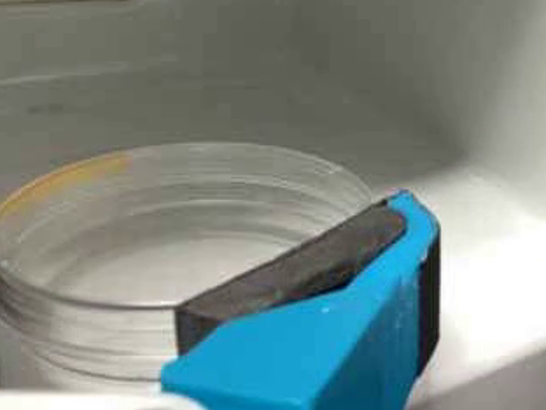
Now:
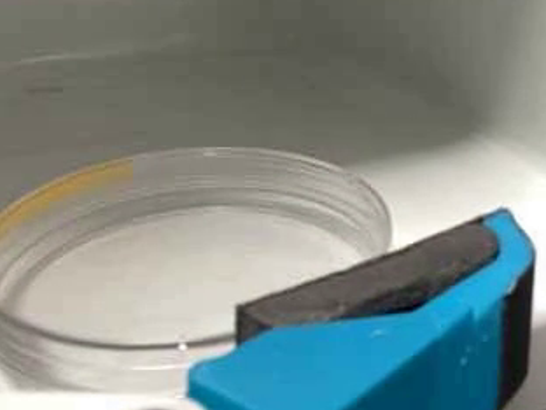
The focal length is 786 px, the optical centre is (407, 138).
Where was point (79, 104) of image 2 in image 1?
[81, 125]
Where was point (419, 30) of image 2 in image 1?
[406, 63]
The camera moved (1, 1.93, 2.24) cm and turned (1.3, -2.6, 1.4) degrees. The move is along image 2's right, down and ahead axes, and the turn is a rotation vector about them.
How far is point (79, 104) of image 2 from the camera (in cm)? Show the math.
In image 1: (81, 125)
Lens distortion: small
Corrected for the turn = (81, 125) rotated by (-1.3, 2.6, -1.4) degrees = (122, 150)
Parallax in y = 150 − 104 = 46 px
Pixels from centre = 150 − 138 = 12 px
Depth = (focal length × move down − pixels from centre × move ahead) ÷ parallax = (786 × 1.93 − 12 × 2.24) ÷ 46 = (1516.98 − 26.88) ÷ 46 = 1490.1 ÷ 46 = 32.4 cm
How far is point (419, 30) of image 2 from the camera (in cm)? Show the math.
In image 1: (406, 63)
Lens distortion: small
Corrected for the turn = (406, 63) rotated by (-1.3, 2.6, -1.4) degrees = (440, 81)
Parallax in y = 81 − 30 = 51 px
Pixels from centre = 81 − 138 = -57 px
Depth = (focal length × move down − pixels from centre × move ahead) ÷ parallax = (786 × 1.93 − (-57) × 2.24) ÷ 51 = (1516.98 − (-127.68)) ÷ 51 = 1644.66 ÷ 51 = 32.2 cm
